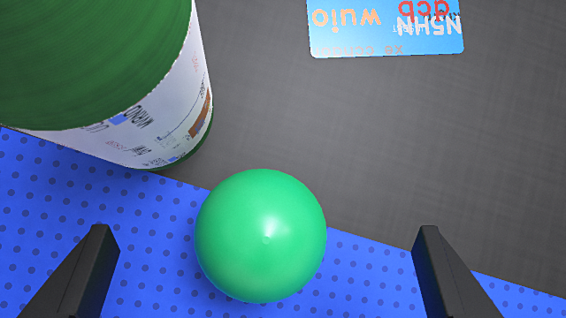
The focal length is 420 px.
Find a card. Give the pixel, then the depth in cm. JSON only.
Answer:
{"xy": [383, 27], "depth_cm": 22.8}

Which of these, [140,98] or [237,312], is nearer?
[140,98]

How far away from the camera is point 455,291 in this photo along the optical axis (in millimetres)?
124

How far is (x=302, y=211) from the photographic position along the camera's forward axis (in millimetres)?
163

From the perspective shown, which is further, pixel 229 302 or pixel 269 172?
pixel 229 302

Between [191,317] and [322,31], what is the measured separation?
159mm

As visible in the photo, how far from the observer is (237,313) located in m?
0.205

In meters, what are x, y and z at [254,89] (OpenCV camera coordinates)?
(-0.015, -0.036, 0.217)

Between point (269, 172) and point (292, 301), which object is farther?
point (292, 301)

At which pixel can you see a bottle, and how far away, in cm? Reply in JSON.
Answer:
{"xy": [107, 78], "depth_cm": 7.5}

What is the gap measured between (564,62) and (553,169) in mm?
62

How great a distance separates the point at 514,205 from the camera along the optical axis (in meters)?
0.228

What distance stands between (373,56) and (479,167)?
8.3 centimetres

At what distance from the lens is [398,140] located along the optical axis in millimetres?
224

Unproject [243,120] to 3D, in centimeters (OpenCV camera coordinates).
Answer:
(-2.0, -2.0, 21.5)

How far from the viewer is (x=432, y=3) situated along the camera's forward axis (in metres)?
0.233

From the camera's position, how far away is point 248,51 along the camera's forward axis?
219mm

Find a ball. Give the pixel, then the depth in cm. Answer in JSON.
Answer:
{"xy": [260, 236], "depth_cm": 15.4}

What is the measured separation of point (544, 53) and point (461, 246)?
4.75 inches

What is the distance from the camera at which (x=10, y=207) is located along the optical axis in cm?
19.8
